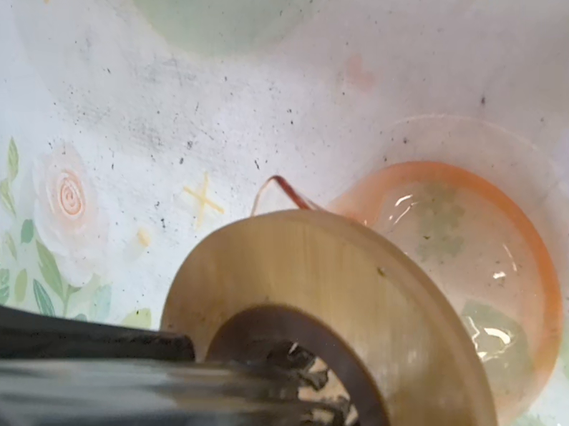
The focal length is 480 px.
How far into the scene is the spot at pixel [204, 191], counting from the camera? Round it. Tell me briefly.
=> In camera coordinates, the spot at pixel [204, 191] has a depth of 28 cm.
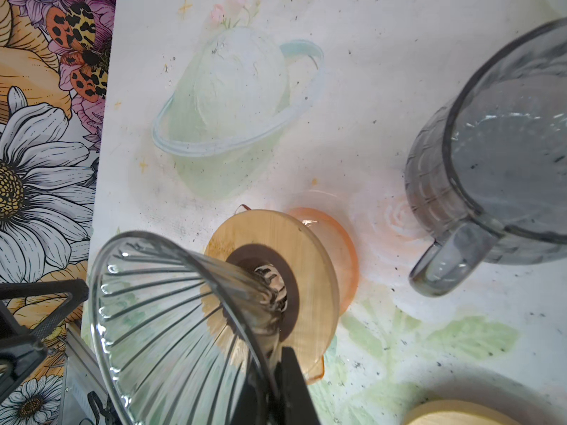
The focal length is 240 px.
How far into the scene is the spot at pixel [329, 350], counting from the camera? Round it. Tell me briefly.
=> In camera coordinates, the spot at pixel [329, 350] has a depth of 22 cm.
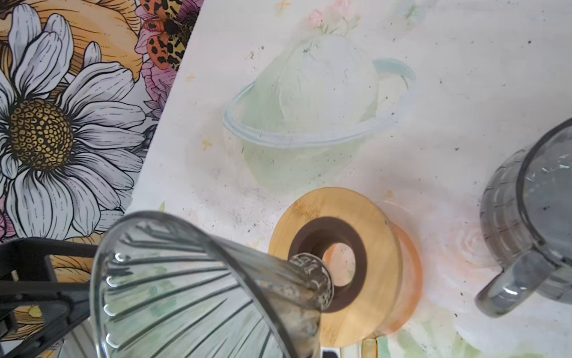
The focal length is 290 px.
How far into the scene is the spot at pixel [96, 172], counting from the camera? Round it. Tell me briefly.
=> In camera coordinates, the spot at pixel [96, 172] has a depth of 57 cm.
